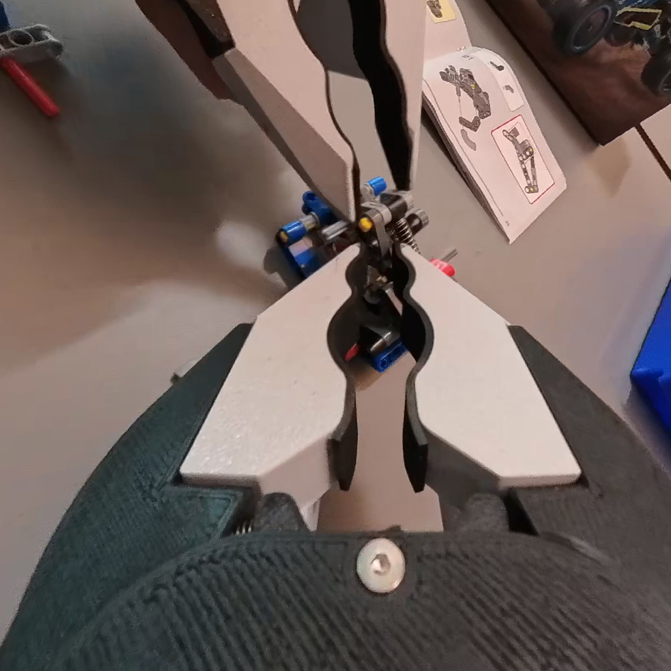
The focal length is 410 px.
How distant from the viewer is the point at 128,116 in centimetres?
16.6

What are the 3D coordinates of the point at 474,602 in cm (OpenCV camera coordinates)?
(1.7, 3.0, 5.0)

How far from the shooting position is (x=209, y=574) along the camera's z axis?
55mm

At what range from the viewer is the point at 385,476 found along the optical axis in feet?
0.593

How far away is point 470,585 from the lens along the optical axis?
51mm

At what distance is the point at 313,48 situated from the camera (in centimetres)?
14.6

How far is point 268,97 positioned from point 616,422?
0.365 feet

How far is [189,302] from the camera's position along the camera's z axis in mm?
163

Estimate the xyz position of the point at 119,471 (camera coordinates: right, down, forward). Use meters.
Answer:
(-0.033, 0.020, 0.072)

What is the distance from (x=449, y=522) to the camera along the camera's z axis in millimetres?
84

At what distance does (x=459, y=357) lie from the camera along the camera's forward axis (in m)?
0.084

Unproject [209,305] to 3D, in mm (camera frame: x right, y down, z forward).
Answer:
(-48, -14, 165)

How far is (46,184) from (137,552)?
0.469 feet

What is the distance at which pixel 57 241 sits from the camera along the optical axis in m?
0.149
